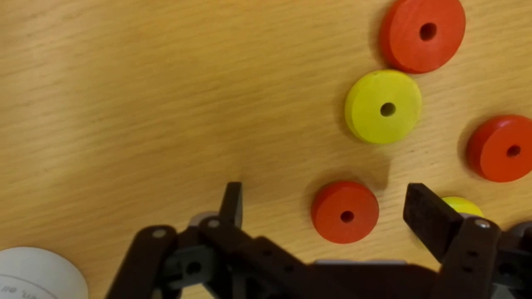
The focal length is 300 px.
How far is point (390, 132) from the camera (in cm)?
15.1
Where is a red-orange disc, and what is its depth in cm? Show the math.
Location: (343, 205)
Edge pixels: (311, 211), (378, 211)
Span in the image = 378 - 311 = 67 px
Real span ≈ 3.7 cm
Depth = focal length × real span / span in the image = 300 × 3.7 / 67 = 16.6 cm
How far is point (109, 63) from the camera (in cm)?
13.9
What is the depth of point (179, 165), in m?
0.160
